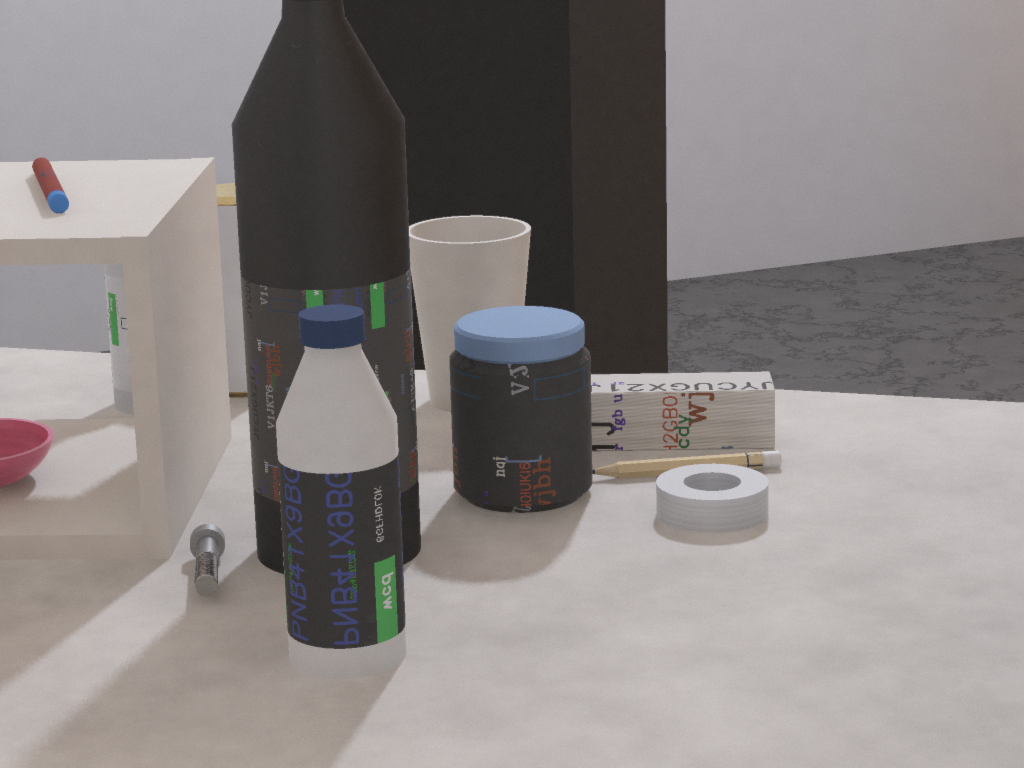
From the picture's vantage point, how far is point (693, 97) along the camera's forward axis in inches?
184.26

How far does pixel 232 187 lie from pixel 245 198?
0.354 metres

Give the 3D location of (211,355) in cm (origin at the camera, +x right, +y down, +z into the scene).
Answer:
(-17.8, -1.7, 138.6)

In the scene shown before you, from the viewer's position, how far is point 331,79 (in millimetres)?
1159

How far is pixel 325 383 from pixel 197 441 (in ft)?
0.954

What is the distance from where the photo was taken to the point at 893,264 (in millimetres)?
4850

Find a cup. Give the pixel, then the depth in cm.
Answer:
(462, 282), 145.8 cm

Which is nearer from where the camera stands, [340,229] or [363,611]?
[363,611]

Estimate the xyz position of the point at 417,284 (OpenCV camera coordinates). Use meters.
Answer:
(-0.060, -0.063, 1.479)

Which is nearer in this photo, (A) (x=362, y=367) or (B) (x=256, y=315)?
(A) (x=362, y=367)

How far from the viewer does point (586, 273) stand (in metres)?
2.873

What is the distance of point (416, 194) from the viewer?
9.310 feet

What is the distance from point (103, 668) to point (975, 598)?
430 mm

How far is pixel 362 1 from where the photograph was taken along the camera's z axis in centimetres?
278.7

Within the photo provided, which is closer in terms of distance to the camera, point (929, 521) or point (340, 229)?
point (340, 229)

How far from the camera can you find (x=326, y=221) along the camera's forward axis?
3.819 feet

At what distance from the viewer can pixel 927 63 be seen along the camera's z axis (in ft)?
15.952

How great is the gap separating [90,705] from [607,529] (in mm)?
328

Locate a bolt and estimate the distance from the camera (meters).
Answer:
(207,557), 1.210 meters
